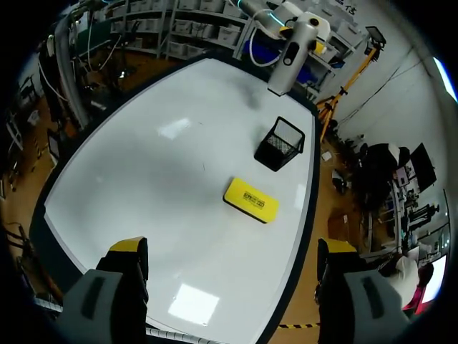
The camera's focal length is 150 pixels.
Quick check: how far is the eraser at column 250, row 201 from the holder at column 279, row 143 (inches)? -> 5.3 in.
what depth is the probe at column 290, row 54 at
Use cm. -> 20.9 cm.
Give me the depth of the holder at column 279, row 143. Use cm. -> 30.2 cm.
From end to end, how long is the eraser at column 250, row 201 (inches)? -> 4.4 in.
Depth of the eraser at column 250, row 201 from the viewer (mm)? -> 285 mm.
